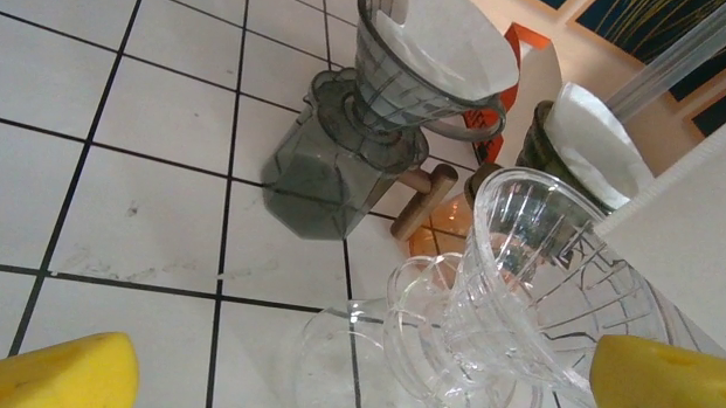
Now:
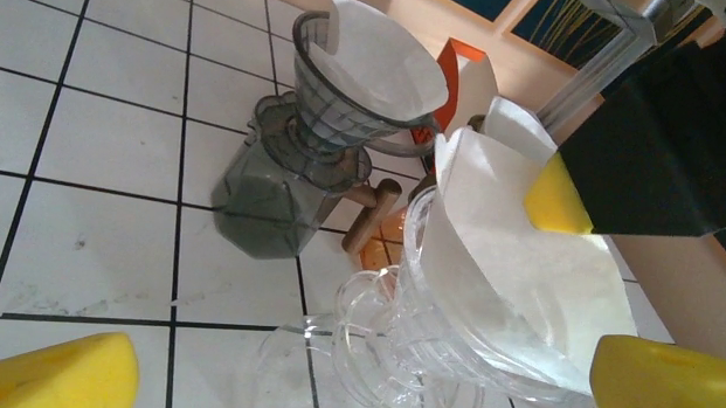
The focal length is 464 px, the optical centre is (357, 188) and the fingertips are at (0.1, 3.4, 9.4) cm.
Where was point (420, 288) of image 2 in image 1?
[487, 275]
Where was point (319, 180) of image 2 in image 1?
[374, 160]
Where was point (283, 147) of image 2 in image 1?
[339, 124]
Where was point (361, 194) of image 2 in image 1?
[416, 179]
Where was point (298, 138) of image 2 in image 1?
[355, 116]
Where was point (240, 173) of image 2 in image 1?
[291, 150]
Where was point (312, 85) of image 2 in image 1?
[376, 58]
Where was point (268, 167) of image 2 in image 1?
[320, 146]
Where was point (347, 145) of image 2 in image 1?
[406, 125]
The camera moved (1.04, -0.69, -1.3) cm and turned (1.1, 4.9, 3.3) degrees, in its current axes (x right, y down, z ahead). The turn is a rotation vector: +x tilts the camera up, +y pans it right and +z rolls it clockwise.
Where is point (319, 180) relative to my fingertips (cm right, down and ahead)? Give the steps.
Same point in image 1: (374, 160)
Lens distortion: small
Corrected for the turn = (374, 160) rotated by (-1.1, -4.9, -3.3) degrees = (333, 169)
Parallax in x = 333 - 319 = 14 px
Pixels from centre = 333 - 357 = -24 px
Depth = (focal length * move right - pixels from centre * move ahead) / parallax = (464 * 1.04 - (-24) * (-1.3)) / 14 = (482.56 - 31.2) / 14 = 451.36 / 14 = 32.2 cm
Right of the camera = (x - centre x) * depth / focal length = (319 - 357) * 32.2 / 464 = -2.6 cm
Down from the camera = (y - centre y) * depth / focal length = (180 - 188) * 32.2 / 464 = -0.6 cm
Offset = (right, down, depth) - fingertips = (-2.6, -0.6, 32.2) - (0.1, 3.4, 9.4) = (-2.7, -4.0, 22.8) cm
Would closing now pinch that exact spot? no
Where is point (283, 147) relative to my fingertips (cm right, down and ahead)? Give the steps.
Same point in image 1: (339, 124)
Lens distortion: small
Corrected for the turn = (339, 124) rotated by (-1.1, -4.9, -3.3) degrees = (296, 135)
Parallax in x = 296 - 283 = 13 px
Pixels from centre = 296 - 357 = -61 px
Depth = (focal length * move right - pixels from centre * move ahead) / parallax = (464 * 1.04 - (-61) * (-1.3)) / 13 = (482.56 - 79.3) / 13 = 403.26 / 13 = 31.0 cm
Right of the camera = (x - centre x) * depth / focal length = (283 - 357) * 31.0 / 464 = -4.9 cm
Down from the camera = (y - centre y) * depth / focal length = (147 - 188) * 31.0 / 464 = -2.7 cm
Offset = (right, down, depth) - fingertips = (-4.9, -2.7, 31.0) - (0.1, 3.4, 9.4) = (-5.0, -6.1, 21.6) cm
Would closing now pinch that exact spot? no
